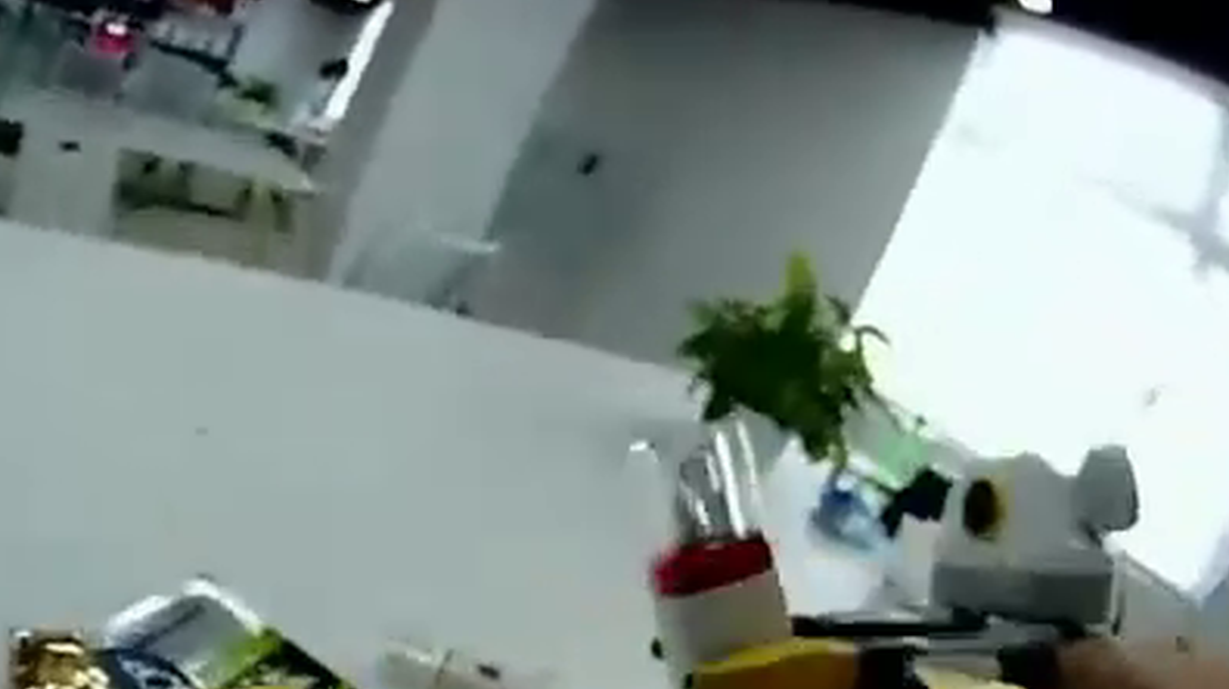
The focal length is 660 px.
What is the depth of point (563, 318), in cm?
337.0
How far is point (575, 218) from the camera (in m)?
3.342
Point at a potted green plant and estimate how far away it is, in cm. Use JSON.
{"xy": [783, 358], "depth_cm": 105.7}
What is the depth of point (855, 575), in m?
0.954
